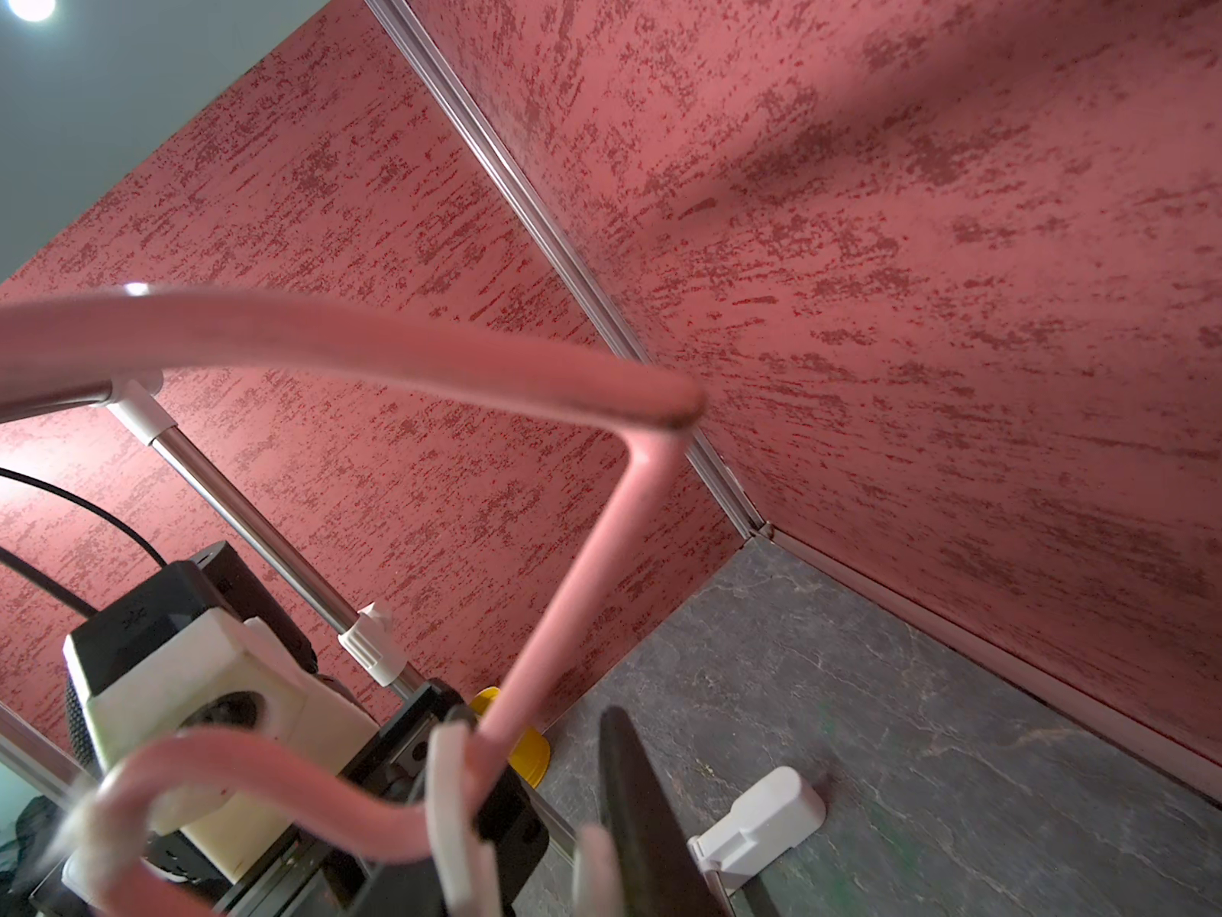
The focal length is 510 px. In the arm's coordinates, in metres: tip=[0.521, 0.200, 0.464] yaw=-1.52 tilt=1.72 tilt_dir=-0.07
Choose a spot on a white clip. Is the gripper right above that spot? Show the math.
White clip: at (460, 854)
Going straight down, the gripper lands at: (544, 741)
Offset right in the picture ≈ -0.003 m
Offset up in the picture ≈ -0.026 m
Picture right, in the arm's axes = (cos(yaw), sin(yaw)) = (cos(-1.52), sin(-1.52)) = (0.051, -0.999)
Picture up, in the arm's axes = (-sin(yaw), cos(yaw)) = (0.999, 0.051)
Move = offset right × picture right + offset up × picture up = -0.003 × (0.051, -0.999) + (-0.026) × (0.999, 0.051) = (-0.026, 0.002) m
Goal = tip + move = (0.521, 0.200) + (-0.026, 0.002) = (0.495, 0.202) m
Distance to move = √((-0.026)² + 0.002²) = 0.026 m
Lined up (within 0.02 m)? 0.026 ≥ 0.02, so no
